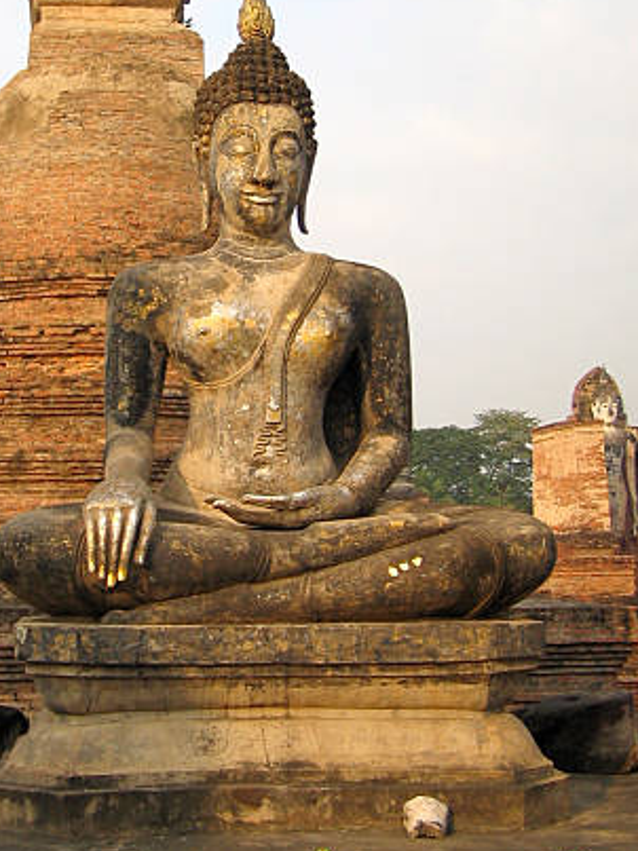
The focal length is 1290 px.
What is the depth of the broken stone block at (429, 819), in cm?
438.7
